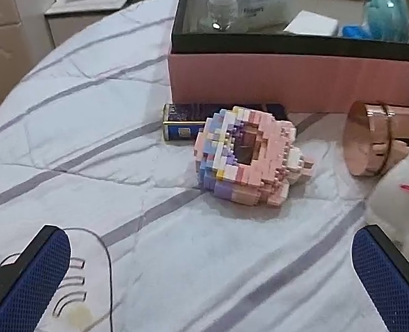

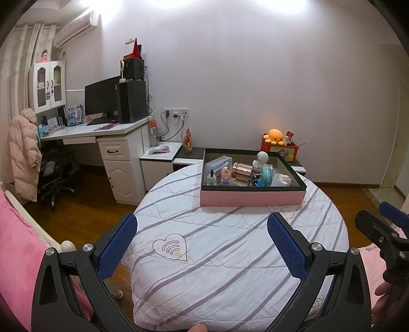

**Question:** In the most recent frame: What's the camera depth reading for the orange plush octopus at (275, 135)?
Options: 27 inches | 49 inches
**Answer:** 49 inches

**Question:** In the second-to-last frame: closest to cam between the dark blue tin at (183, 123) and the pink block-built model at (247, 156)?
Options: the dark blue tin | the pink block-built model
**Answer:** the pink block-built model

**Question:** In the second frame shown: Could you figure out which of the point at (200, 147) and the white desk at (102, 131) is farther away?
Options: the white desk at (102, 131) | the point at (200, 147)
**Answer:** the point at (200, 147)

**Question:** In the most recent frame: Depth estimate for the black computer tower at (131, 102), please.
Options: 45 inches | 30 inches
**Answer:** 45 inches

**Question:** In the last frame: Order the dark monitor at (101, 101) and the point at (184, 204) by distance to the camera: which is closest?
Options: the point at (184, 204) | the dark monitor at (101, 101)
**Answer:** the point at (184, 204)

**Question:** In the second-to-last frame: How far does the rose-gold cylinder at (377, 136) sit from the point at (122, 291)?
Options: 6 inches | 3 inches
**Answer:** 6 inches

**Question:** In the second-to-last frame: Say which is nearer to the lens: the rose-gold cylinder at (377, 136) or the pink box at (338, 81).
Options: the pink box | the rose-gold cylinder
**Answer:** the rose-gold cylinder

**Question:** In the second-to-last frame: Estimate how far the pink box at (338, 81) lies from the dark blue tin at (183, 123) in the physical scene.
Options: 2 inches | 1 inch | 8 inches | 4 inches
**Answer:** 4 inches

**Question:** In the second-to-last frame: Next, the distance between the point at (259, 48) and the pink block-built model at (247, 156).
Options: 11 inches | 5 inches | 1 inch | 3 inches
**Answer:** 3 inches

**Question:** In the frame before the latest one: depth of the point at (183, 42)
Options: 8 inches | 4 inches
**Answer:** 8 inches

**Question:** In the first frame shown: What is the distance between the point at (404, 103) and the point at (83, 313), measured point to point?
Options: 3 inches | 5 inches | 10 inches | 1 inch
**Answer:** 10 inches

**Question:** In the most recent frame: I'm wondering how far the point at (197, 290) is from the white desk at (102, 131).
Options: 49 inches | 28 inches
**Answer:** 49 inches

